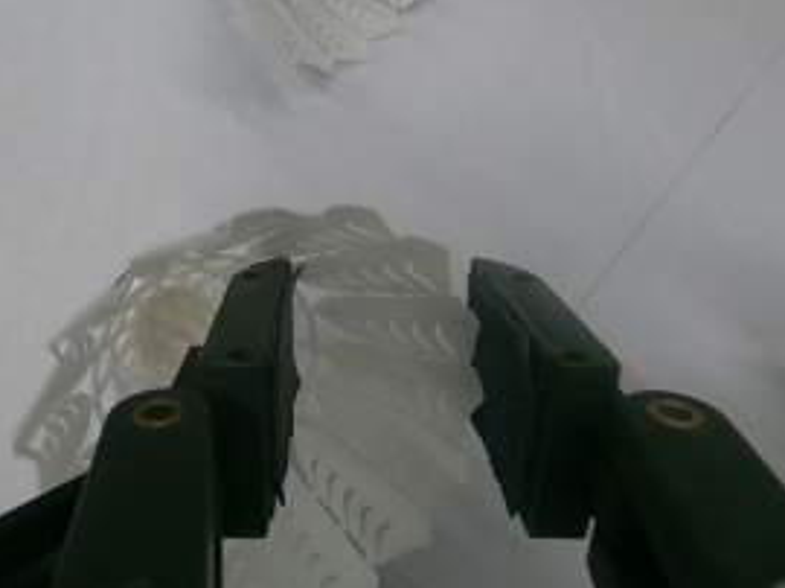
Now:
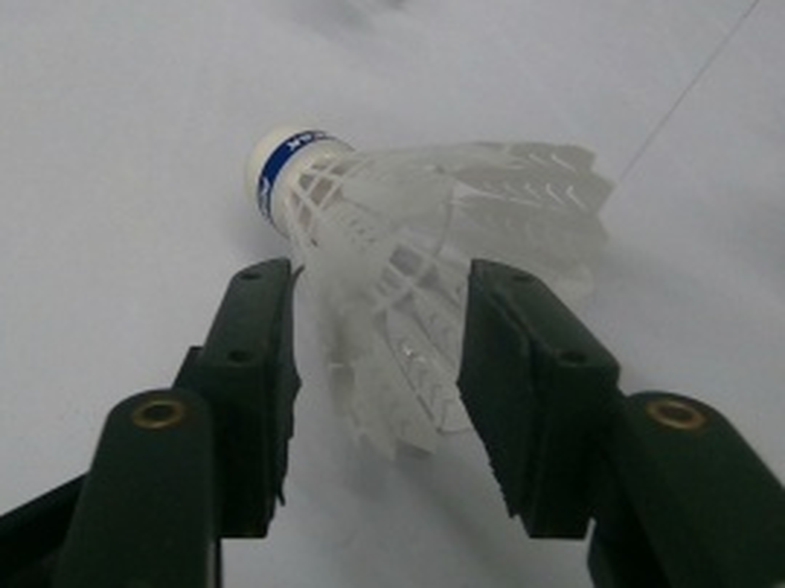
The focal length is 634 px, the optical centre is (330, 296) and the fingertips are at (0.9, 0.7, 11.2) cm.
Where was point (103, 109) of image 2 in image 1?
out of view
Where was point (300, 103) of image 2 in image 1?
[204, 202]
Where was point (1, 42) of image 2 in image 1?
out of view
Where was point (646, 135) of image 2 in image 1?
[585, 288]
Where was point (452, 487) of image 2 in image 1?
out of view
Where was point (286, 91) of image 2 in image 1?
[188, 185]
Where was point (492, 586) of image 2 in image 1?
out of view
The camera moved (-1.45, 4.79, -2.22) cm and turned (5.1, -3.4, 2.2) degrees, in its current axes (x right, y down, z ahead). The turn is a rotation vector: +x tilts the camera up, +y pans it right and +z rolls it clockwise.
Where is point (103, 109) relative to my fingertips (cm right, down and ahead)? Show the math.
Match in image 1: out of view, so can't triangulate
Estimated depth ≈ 19.8 cm
Right of the camera = (x − centre x) × depth ÷ focal length = (103 − 330) × 19.8 ÷ 634 = -7.1 cm
Down from the camera = (y − centre y) × depth ÷ focal length = (109 − 296) × 19.8 ÷ 634 = -5.8 cm
Offset = (right, down, depth) − fingertips = (-7.1, -5.8, 19.8) − (0.9, 0.7, 11.2) = (-8.0, -6.5, 8.6) cm
Is that point where the fingertips would close? no
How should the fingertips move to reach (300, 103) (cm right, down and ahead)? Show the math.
Match in image 1: (204, 202)
Lens distortion: small
Without the rotation = (204, 202) rotated by (-5.1, 3.4, -2.2) degrees = (241, 264)
Shift in y = 264 − 103 = 161 px
Pixels from centre = 264 − 296 = -32 px
Depth = (focal length × move down − pixels from centre × move ahead) ÷ shift = (634 × 4.79 − (-32) × (-2.22)) ÷ 161 = (3036.86 − 71.04) ÷ 161 = 2965.82 ÷ 161 = 18.4 cm
Right of the camera = (x − centre x) × depth ÷ focal length = (300 − 330) × 18.4 ÷ 634 = -0.9 cm
Down from the camera = (y − centre y) × depth ÷ focal length = (103 − 296) × 18.4 ÷ 634 = -5.6 cm
Offset = (right, down, depth) − fingertips = (-0.9, -5.6, 18.4) − (0.9, 0.7, 11.2) = (-1.8, -6.3, 7.2) cm
Is that point where the fingertips would close? no
